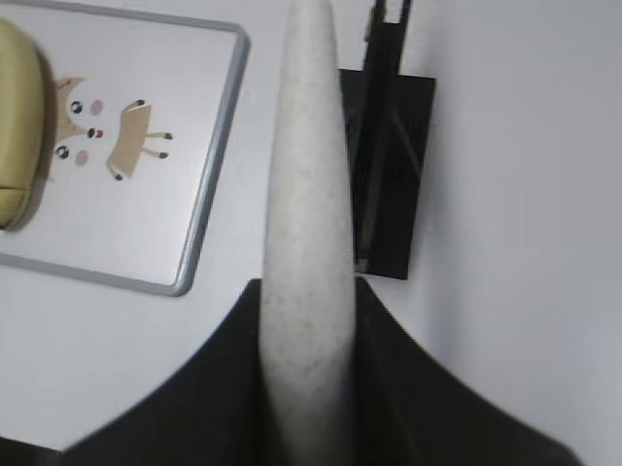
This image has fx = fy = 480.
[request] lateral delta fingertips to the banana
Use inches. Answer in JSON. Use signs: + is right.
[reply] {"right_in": -8.4}
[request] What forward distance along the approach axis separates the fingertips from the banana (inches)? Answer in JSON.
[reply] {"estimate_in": 10.9}
